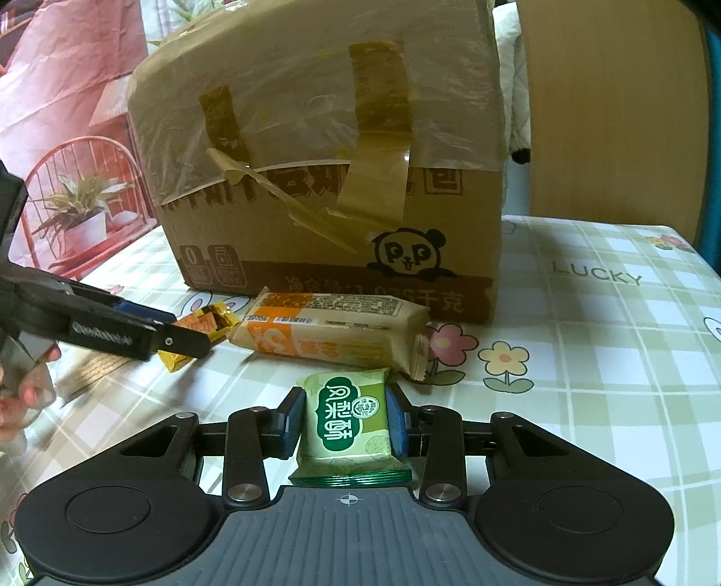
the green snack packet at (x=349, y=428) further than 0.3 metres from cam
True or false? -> False
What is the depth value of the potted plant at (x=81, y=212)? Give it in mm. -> 739 millimetres
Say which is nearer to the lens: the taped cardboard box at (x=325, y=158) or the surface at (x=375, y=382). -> The surface at (x=375, y=382)
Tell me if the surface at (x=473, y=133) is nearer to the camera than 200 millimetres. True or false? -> True
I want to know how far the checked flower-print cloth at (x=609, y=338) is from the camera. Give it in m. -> 0.171 metres
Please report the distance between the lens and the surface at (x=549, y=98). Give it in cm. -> 37.5 centimetres
